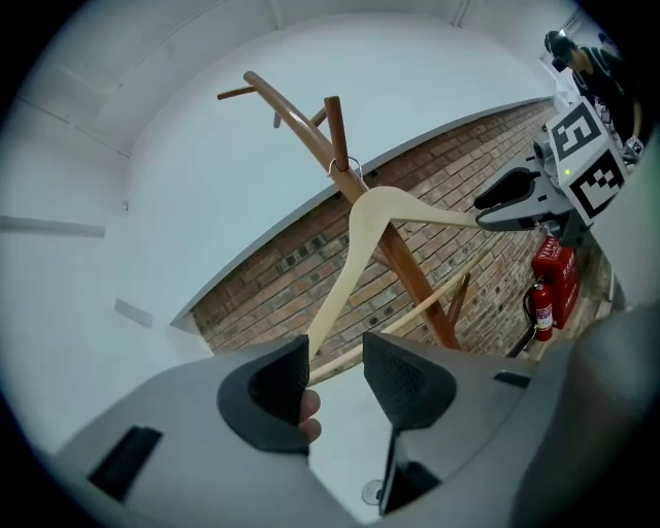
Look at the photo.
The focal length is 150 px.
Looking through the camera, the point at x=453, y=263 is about 58.1 cm away.
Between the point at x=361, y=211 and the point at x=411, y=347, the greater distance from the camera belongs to the point at x=361, y=211.
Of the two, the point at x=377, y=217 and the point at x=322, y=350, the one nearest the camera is the point at x=377, y=217.
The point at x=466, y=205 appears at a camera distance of 56.6 cm.
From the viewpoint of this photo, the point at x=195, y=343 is 64.3 cm away.
